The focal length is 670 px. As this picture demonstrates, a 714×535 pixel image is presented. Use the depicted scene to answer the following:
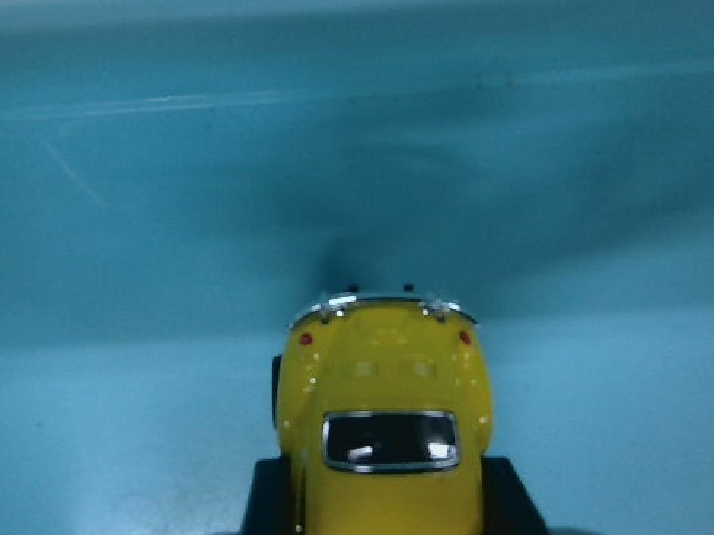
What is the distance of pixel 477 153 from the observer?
0.555 ft

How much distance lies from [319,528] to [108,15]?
0.124 metres

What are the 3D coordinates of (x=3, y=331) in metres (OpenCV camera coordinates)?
(-0.095, 0.017, 0.178)

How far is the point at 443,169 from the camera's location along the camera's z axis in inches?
6.69

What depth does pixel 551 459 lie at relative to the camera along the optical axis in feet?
0.623

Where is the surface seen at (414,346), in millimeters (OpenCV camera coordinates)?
(12, 16, 136)

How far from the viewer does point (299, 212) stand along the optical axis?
17.2 centimetres

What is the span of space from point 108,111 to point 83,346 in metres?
0.063

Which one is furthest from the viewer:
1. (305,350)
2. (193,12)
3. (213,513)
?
(213,513)

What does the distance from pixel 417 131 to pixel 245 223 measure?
0.162ft

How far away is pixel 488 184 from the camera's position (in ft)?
0.562

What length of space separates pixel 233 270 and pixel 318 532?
0.242 ft

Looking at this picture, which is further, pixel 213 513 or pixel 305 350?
pixel 213 513

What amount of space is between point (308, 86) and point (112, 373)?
0.093m

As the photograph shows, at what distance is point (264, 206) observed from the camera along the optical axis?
0.562 ft

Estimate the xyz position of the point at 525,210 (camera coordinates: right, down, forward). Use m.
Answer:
(0.043, -0.015, 0.173)

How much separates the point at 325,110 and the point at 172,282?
2.36 inches

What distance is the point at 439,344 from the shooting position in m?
0.137

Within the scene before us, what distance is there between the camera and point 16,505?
19.0 cm

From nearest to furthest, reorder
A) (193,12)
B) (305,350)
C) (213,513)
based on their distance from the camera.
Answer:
(305,350)
(193,12)
(213,513)

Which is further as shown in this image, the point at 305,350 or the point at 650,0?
the point at 650,0

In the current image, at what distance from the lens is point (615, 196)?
0.567 feet
